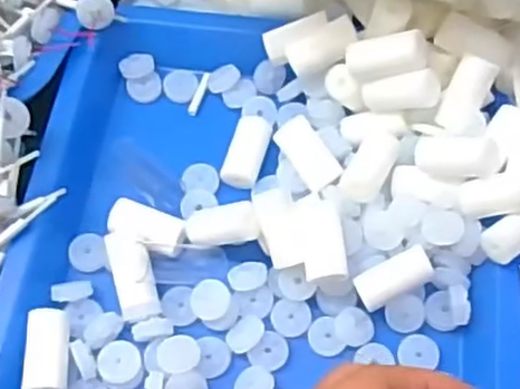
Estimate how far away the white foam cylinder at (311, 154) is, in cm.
41.7
